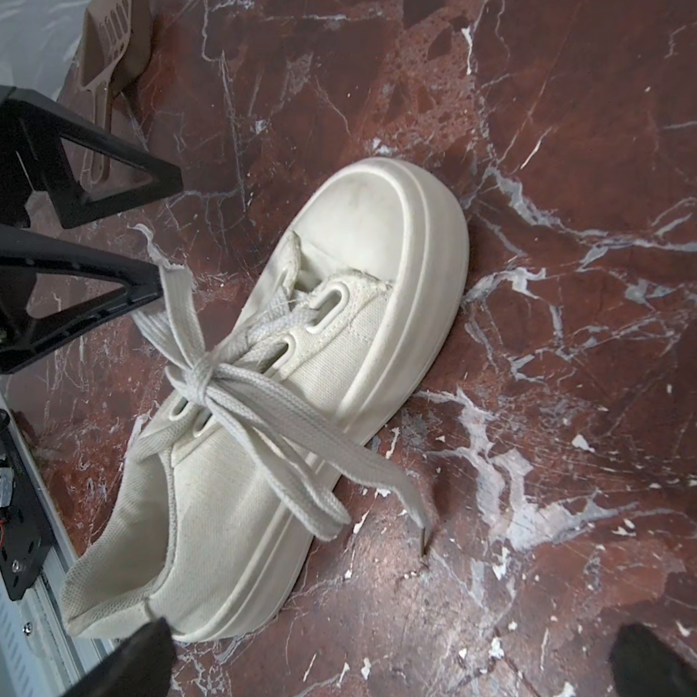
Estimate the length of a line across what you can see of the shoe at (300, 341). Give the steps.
Physical size ~ 21.8 cm
Opposite edges: (224, 637), (345, 168)
Size in pixels = sqrt((345 - 224)**2 + (637 - 168)**2) = 484 px
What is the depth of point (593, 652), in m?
0.17
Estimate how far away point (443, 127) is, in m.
0.23
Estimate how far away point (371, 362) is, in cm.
19.0
